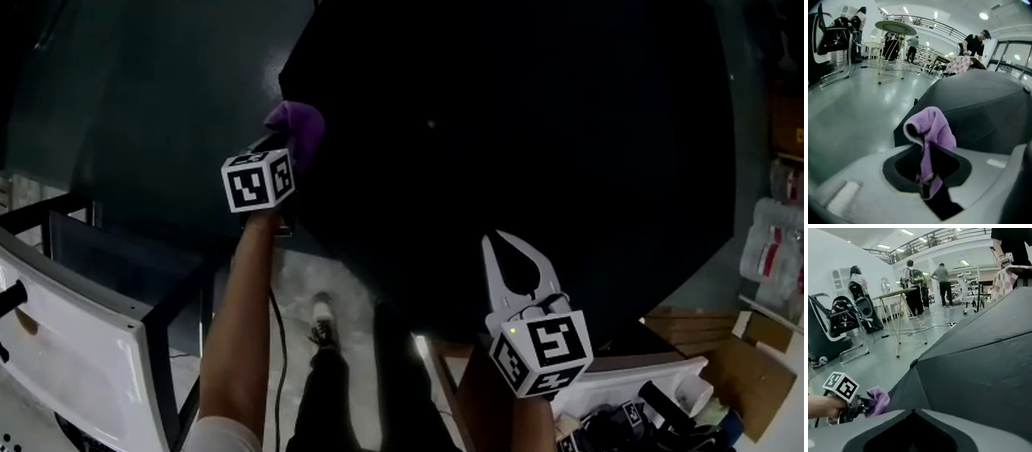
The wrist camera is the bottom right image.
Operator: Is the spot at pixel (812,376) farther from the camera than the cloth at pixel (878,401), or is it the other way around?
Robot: the spot at pixel (812,376)
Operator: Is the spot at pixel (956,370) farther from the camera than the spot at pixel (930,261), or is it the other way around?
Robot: the spot at pixel (930,261)
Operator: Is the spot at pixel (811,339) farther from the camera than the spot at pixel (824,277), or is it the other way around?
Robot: the spot at pixel (824,277)
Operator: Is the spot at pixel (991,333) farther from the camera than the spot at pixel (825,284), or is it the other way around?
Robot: the spot at pixel (825,284)
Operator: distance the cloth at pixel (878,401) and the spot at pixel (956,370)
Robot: 0.37 m
